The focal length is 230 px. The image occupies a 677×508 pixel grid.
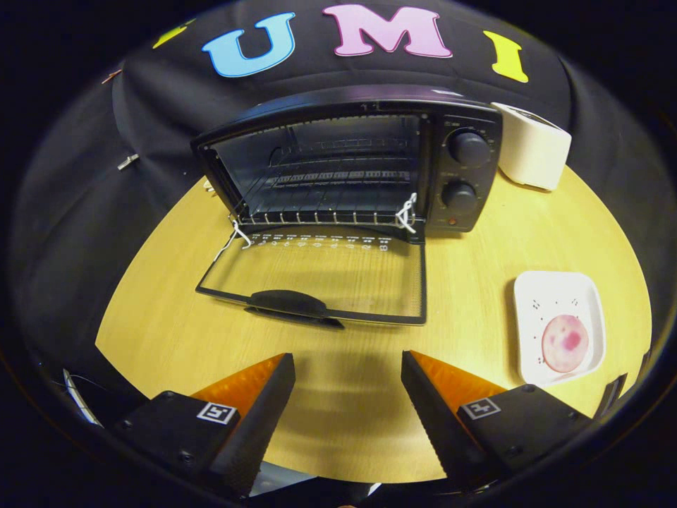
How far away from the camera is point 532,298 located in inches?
7.73

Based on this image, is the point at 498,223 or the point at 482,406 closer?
the point at 482,406

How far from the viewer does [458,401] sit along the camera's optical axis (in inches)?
2.77

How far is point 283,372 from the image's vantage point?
0.119 m

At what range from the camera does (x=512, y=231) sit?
0.893ft

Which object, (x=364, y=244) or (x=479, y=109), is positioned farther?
(x=364, y=244)

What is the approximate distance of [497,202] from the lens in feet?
1.042

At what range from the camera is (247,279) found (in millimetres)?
302

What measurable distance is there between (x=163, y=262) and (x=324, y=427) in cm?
43.7

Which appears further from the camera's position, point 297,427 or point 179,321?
point 179,321

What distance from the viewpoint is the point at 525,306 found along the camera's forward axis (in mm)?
193

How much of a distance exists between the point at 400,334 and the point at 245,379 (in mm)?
164

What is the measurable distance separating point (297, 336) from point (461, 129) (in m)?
0.289

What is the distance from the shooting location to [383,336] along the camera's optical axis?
0.716 ft

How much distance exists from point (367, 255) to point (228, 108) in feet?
2.565

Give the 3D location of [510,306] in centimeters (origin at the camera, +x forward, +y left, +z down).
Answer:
(20.2, -19.3, 6.6)

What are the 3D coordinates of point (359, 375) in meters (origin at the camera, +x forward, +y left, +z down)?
(0.195, -0.019, 0.134)
